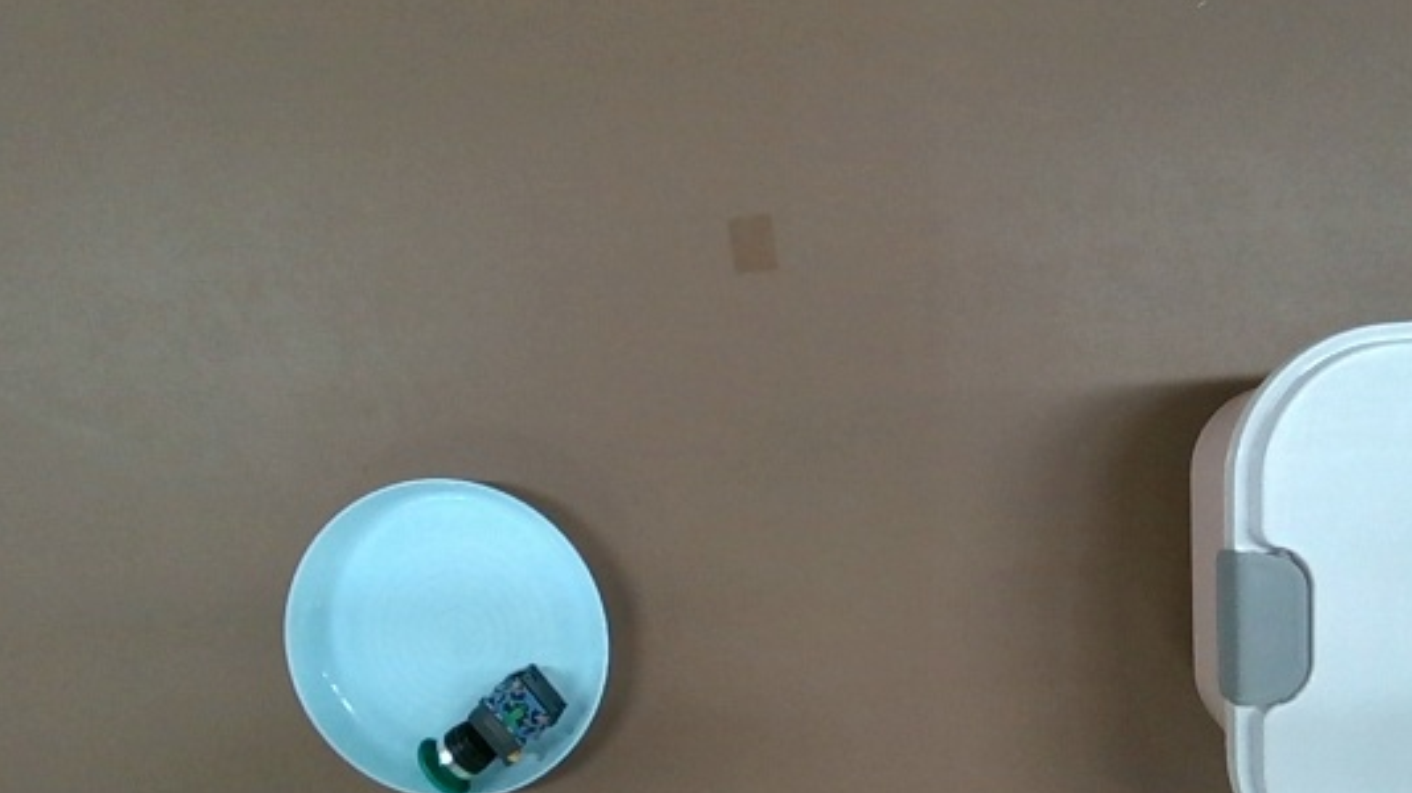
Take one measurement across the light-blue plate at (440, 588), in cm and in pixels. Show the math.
Actual span ≈ 18.3 cm
Edge pixels: (286, 639), (606, 639)
Span in pixels = 606 - 286 = 320 px
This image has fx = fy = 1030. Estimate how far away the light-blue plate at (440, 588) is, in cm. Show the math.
Distance from the camera = focal length × actual span / span in pixels = 1030 × 18.3 / 320 = 58.9 cm
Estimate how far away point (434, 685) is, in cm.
59.2
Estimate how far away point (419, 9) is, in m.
0.544
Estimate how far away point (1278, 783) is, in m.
0.425
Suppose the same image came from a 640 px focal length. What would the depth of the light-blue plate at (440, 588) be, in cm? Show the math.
Distance from the camera = focal length × actual span / span in pixels = 640 × 18.3 / 320 = 36.6 cm
